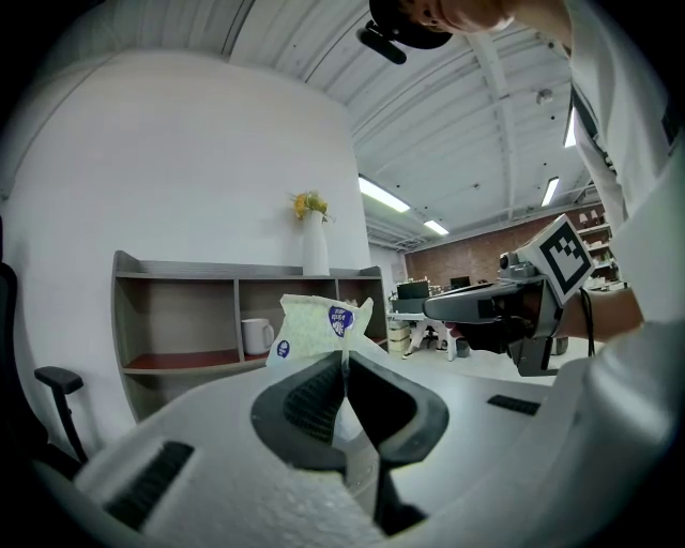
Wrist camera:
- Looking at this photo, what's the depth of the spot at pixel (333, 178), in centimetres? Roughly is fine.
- Approx. 81 cm
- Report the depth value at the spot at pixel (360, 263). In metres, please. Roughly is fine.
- Approx. 0.82 m
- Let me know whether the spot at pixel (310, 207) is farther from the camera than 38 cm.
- Yes
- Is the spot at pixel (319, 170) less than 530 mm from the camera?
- No
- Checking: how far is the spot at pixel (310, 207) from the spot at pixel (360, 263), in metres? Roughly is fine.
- Approx. 0.39 m
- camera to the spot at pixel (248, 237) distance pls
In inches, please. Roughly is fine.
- Approx. 19 in
